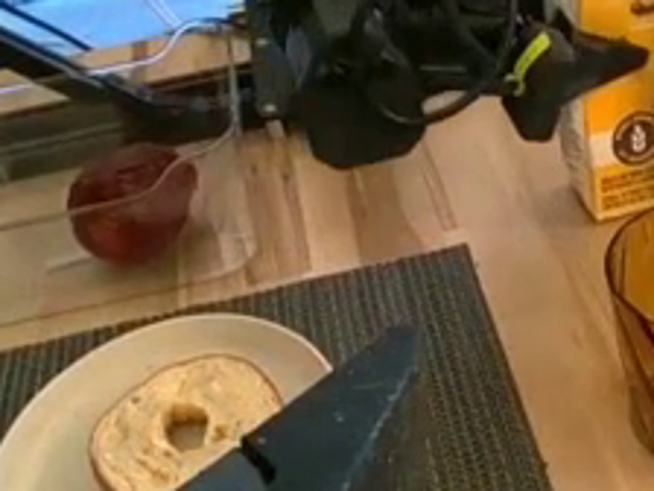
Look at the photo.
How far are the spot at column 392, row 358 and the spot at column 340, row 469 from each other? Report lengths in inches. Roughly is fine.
1 in
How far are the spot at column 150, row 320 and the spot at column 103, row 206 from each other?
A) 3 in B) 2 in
A) 3 in
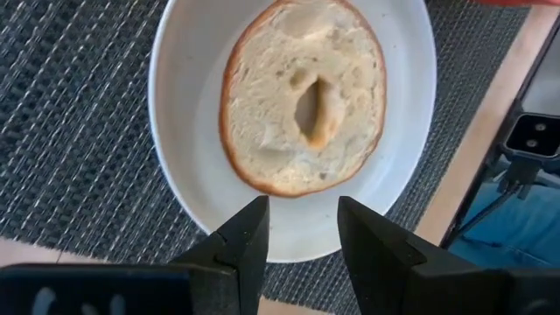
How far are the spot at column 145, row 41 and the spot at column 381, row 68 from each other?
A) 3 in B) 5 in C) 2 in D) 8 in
B) 5 in
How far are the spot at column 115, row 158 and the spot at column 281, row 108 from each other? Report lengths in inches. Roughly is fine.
3 in
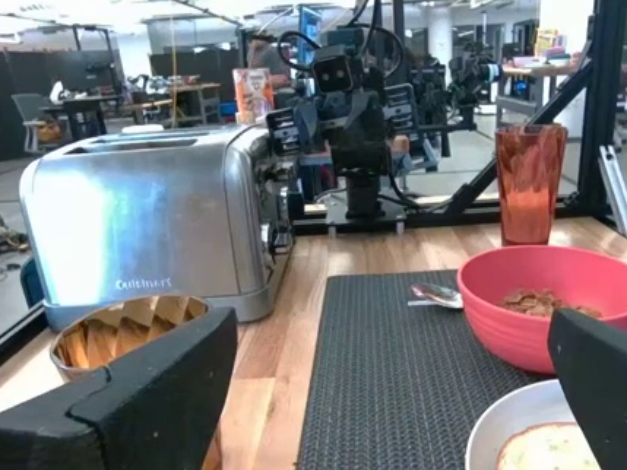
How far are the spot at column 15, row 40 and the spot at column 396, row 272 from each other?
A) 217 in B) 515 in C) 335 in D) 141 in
A) 217 in
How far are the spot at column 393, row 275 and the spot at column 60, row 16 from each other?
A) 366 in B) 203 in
B) 203 in
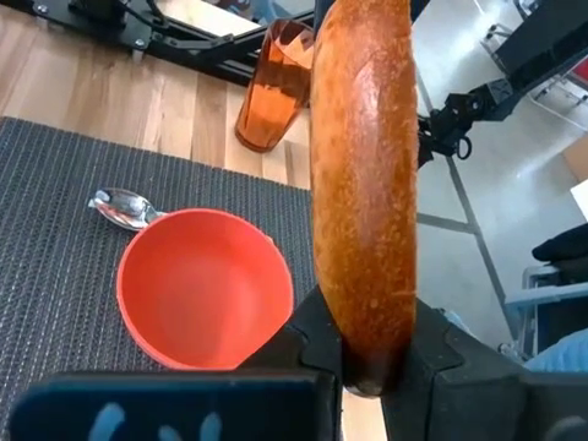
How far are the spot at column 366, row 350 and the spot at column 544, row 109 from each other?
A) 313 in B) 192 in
B) 192 in
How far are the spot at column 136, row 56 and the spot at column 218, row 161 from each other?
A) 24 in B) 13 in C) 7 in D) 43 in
C) 7 in
